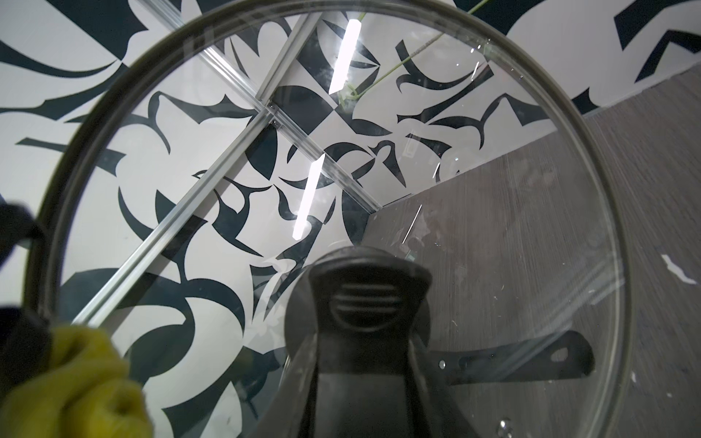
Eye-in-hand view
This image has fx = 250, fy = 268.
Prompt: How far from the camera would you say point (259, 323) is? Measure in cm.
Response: 53.0 centimetres.

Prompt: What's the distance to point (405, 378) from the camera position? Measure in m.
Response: 0.079 metres.

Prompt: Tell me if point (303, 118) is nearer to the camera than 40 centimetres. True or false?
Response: False.

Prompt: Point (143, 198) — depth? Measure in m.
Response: 0.457 metres.

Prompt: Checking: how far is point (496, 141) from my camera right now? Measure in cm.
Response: 56.2 centimetres.

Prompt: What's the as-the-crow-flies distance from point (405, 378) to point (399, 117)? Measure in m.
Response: 0.603 metres.

